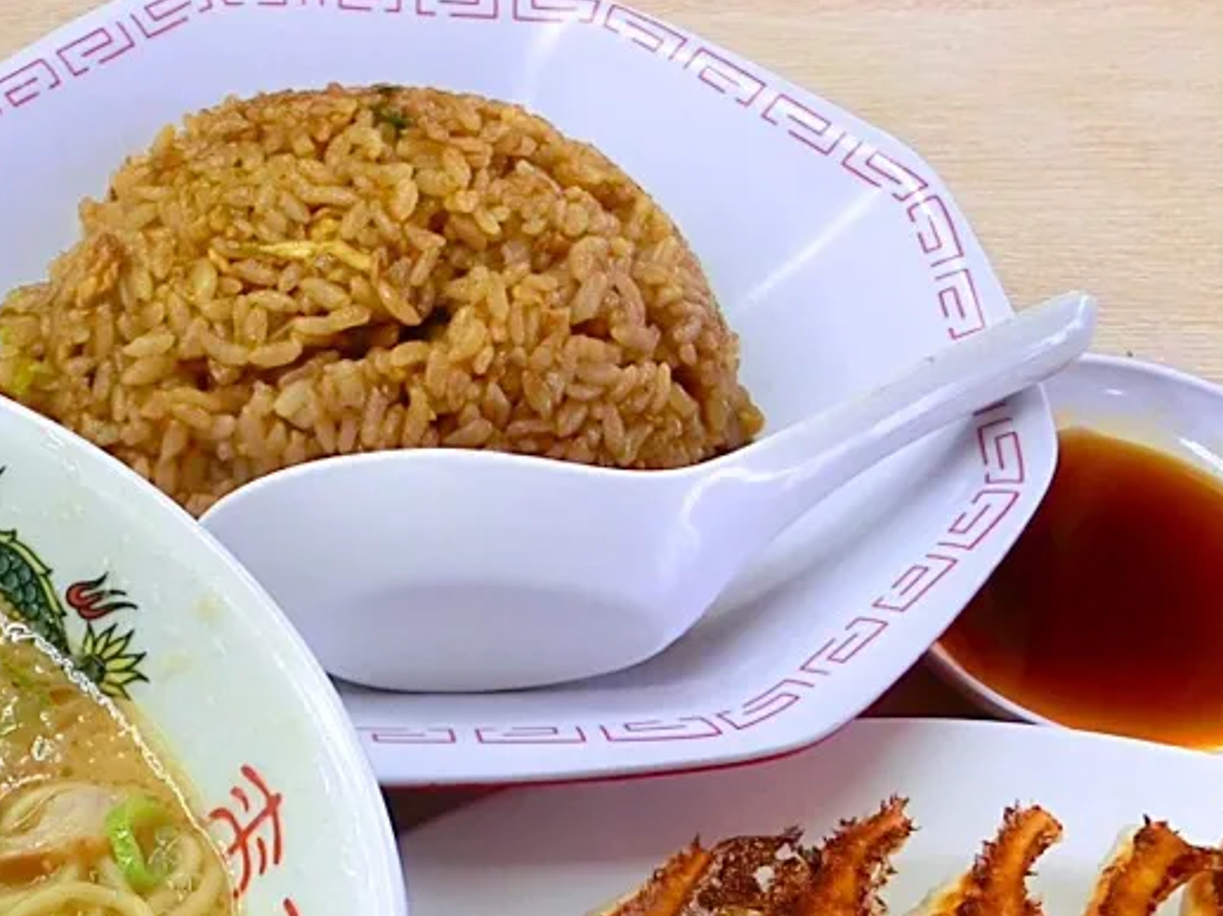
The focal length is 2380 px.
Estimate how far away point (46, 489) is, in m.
0.314
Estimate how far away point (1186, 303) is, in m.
0.482
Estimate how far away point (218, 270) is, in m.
0.404
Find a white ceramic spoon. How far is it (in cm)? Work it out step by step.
Position in the image: (579, 527)
Edge pixels: (289, 612), (1089, 343)
Apparent size = √((1089 - 289)² + (612 - 343)²) = 844 px
Real size ≈ 13.5 cm
Depth = focal length · real size / apparent size = 2380 · 13.5 / 844 = 38.1 cm
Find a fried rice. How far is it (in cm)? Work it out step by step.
Position in the image: (374, 298)
Edge pixels: (12, 298), (721, 312)
Apparent size = √((721 - 12)² + (312 - 298)²) = 709 px
Real size ≈ 12.1 cm
Depth = focal length · real size / apparent size = 2380 · 12.1 / 709 = 40.6 cm
